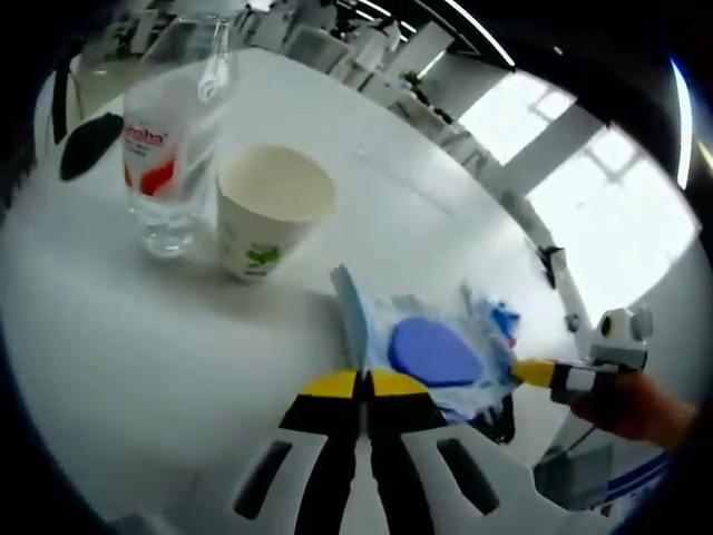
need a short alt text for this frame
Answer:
Gripper reaching toward a light blue pack on a table
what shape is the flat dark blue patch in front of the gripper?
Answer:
It's a rounded oval.
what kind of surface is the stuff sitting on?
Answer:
a white tabletop
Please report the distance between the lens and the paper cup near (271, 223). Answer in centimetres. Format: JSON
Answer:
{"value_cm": 10.7}
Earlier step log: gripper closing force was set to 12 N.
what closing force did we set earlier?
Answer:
The closing force was set to 12 N.
